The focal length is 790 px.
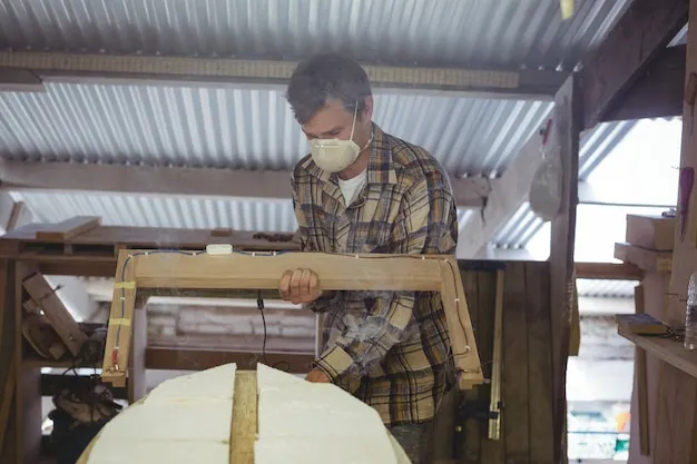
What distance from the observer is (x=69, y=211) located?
379 centimetres

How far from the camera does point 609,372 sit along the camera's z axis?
4988mm

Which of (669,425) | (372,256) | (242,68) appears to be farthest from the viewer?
(242,68)

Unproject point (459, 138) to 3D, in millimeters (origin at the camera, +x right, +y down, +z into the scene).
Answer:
(457, -386, 3248)

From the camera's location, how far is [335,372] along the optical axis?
1669 millimetres

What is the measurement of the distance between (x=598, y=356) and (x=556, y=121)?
243 centimetres

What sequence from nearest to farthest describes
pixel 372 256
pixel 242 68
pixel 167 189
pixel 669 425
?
1. pixel 372 256
2. pixel 669 425
3. pixel 242 68
4. pixel 167 189

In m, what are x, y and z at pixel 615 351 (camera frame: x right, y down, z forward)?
(1.70, 0.76, 5.04)

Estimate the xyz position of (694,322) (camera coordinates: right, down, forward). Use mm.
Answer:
(891, 232, 2031)

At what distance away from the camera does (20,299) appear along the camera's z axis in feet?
9.87

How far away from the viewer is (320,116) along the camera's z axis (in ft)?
5.84

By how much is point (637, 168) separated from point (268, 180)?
1639 millimetres

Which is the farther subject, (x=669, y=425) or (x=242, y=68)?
(x=242, y=68)

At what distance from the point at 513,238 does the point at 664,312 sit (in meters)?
0.94

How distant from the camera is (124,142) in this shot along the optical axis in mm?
3369

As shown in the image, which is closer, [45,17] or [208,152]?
[45,17]

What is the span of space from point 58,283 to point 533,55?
2610mm

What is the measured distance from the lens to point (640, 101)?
9.14ft

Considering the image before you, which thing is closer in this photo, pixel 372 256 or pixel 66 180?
pixel 372 256

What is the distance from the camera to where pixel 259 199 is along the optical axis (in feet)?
11.3

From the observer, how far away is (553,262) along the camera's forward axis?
317 cm

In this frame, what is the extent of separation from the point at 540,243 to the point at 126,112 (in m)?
1.98

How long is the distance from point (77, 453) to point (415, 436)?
58.3 inches
